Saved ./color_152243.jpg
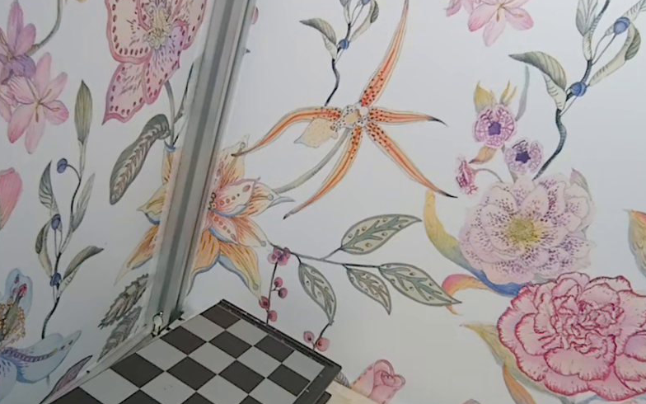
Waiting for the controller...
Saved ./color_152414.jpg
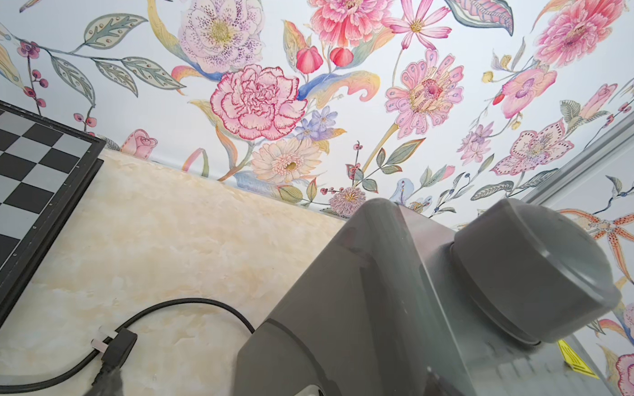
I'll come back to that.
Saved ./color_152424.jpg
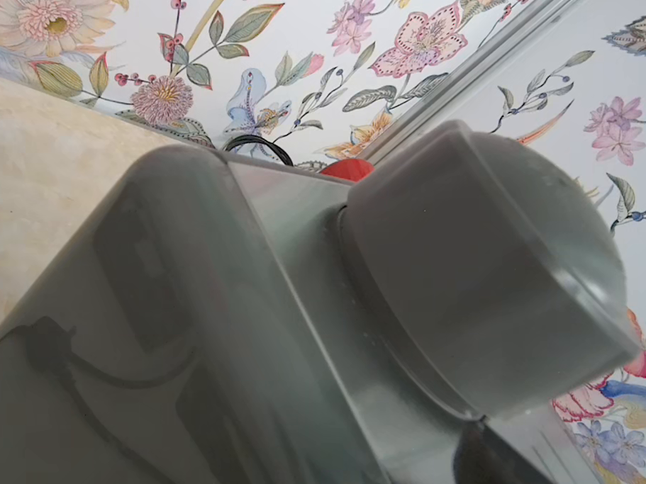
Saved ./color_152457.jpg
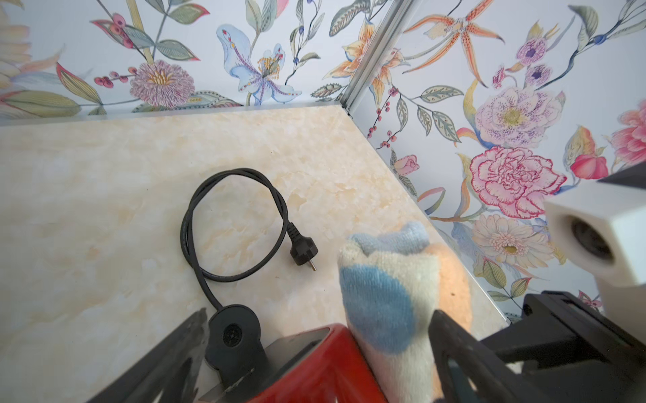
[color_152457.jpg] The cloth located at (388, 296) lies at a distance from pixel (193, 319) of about 0.079 metres.
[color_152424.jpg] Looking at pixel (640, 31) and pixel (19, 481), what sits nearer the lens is pixel (19, 481).
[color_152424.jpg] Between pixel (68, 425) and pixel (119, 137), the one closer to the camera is pixel (68, 425).
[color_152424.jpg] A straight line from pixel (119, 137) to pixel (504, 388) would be 0.514 metres long.
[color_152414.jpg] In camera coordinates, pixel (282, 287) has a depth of 0.472 metres.
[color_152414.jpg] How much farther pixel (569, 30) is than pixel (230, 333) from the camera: 0.225 metres.
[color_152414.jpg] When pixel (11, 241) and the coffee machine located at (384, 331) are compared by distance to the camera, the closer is the coffee machine located at (384, 331).
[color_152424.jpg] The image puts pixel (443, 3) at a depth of 0.730 metres.
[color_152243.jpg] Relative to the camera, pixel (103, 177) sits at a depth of 0.484 metres.
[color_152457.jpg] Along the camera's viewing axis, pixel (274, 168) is 0.411 metres out.
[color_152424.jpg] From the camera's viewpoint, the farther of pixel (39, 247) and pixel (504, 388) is pixel (39, 247).
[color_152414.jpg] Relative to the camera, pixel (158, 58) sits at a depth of 0.426 metres.
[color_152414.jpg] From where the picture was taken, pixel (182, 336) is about 0.331 metres away.
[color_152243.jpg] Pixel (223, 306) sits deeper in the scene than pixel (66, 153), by 0.181 metres.
